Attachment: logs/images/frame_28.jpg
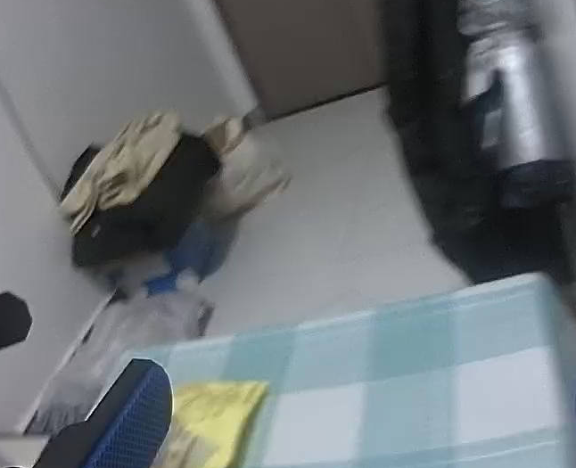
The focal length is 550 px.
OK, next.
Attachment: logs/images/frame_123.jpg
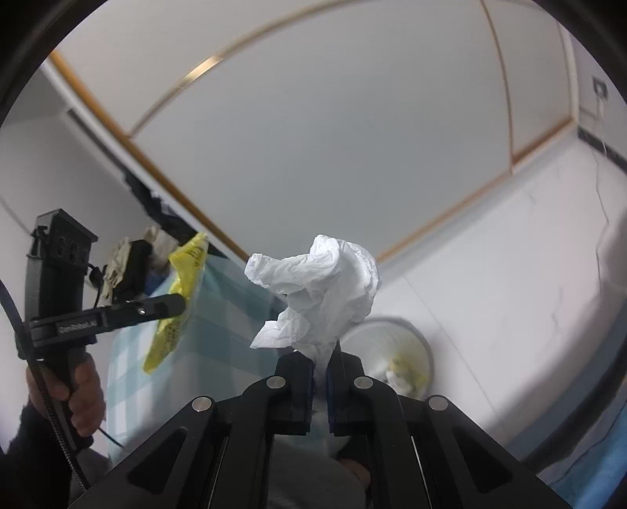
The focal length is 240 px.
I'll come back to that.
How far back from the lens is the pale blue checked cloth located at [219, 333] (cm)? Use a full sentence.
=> The distance from the camera to the pale blue checked cloth located at [219, 333] is 38 centimeters.
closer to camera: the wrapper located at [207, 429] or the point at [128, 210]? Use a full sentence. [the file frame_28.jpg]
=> Of the point at [128, 210] and the wrapper located at [207, 429], the one nearer the lens is the wrapper located at [207, 429].
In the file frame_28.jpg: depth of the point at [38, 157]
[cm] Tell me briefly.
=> The point at [38, 157] sits 148 centimeters from the camera.
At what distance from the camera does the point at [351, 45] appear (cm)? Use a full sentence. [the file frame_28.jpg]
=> The distance from the camera to the point at [351, 45] is 249 centimeters.
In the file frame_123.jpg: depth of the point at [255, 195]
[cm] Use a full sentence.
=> In camera coordinates, the point at [255, 195] has a depth of 38 centimeters.
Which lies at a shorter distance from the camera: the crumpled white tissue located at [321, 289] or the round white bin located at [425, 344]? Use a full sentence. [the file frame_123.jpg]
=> Between the crumpled white tissue located at [321, 289] and the round white bin located at [425, 344], the lens is nearest to the crumpled white tissue.
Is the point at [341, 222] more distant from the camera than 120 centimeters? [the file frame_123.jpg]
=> No.
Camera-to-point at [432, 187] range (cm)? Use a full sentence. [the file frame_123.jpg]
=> Along the camera's viewing axis, the point at [432, 187] is 49 centimeters out.
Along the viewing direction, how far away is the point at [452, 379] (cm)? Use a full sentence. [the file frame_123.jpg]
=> The estimated depth of the point at [452, 379] from the camera is 47 centimeters.
